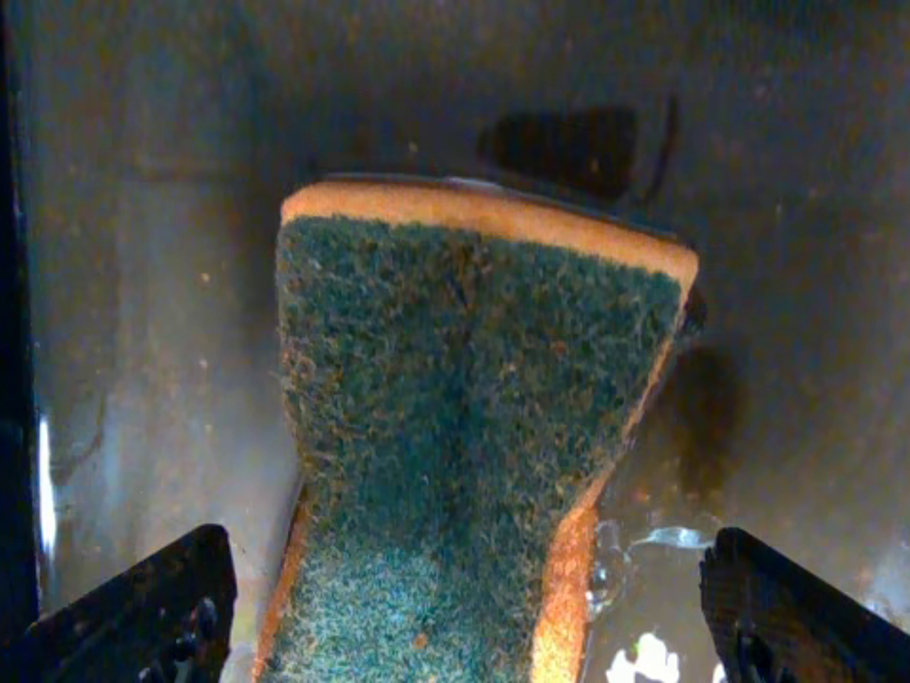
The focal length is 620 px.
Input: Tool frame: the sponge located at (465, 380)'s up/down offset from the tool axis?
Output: up: 34 millimeters
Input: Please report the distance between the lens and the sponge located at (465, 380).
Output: approximately 77 millimeters
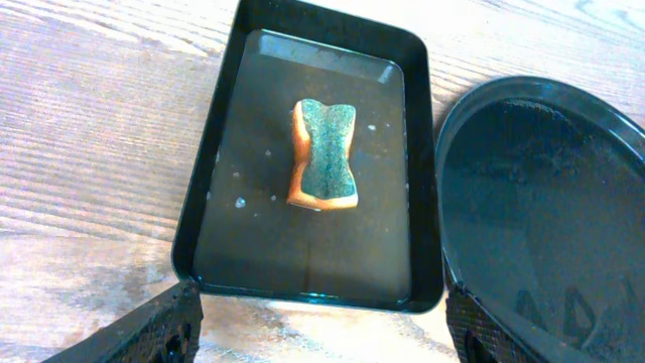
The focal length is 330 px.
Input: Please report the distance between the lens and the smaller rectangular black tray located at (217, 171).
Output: approximately 261 millimeters
